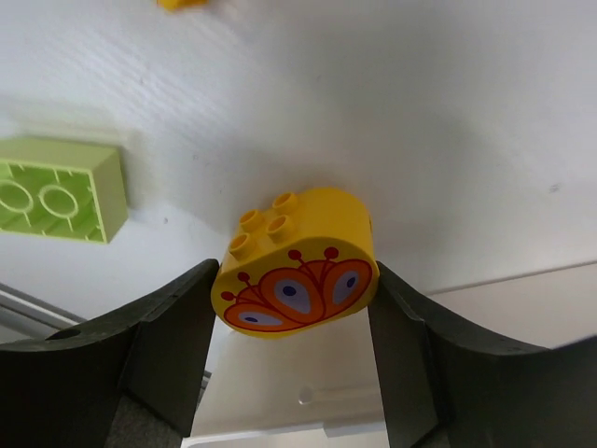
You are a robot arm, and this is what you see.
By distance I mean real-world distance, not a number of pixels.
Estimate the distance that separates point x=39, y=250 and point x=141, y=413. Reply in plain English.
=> The distance of point x=39, y=250 from point x=141, y=413 is about 5.1 inches.
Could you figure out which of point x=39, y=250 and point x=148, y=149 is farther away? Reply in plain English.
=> Comparing point x=148, y=149 and point x=39, y=250, the more distant object is point x=39, y=250.
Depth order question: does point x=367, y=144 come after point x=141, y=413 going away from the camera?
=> yep
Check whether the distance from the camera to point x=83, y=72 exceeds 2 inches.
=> yep
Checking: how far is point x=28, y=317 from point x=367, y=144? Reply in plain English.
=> The distance from point x=28, y=317 to point x=367, y=144 is 7.8 inches.
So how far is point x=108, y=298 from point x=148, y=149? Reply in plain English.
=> The Euclidean distance from point x=108, y=298 to point x=148, y=149 measures 3.6 inches.
